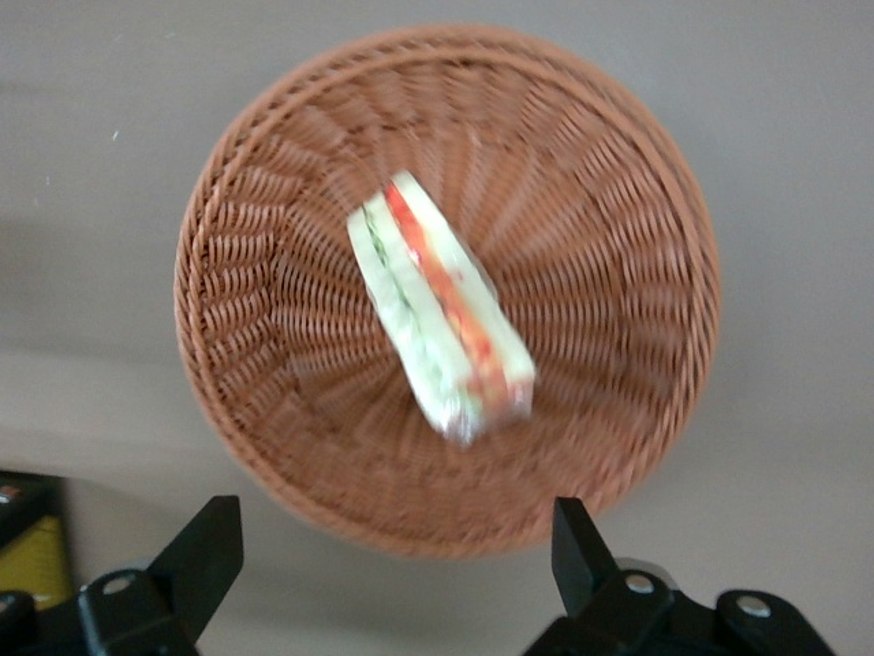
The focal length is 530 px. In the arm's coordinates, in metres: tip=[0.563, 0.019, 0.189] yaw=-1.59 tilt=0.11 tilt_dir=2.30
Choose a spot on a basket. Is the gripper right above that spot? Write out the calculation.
Basket: at (615, 205)
Going straight down, the gripper lands at: (444, 345)
Offset right in the image ≈ 0.098 m
Offset up in the image ≈ 0.088 m
Image right, in the arm's axes = (cos(yaw), sin(yaw)) = (cos(-1.59), sin(-1.59)) = (-0.019, -1.000)
Image up, in the arm's axes = (-sin(yaw), cos(yaw)) = (1.000, -0.019)
Move = offset right × image right + offset up × image up = 0.098 × (-0.019, -1.000) + 0.088 × (1.000, -0.019) = (0.086, -0.100) m
Goal = tip + move = (0.563, 0.019) + (0.086, -0.100) = (0.649, -0.081) m
Distance to move = √(0.086² + (-0.100)²) = 0.132 m
Lined up (within 0.02 m)? 0.132 ≥ 0.02, so no
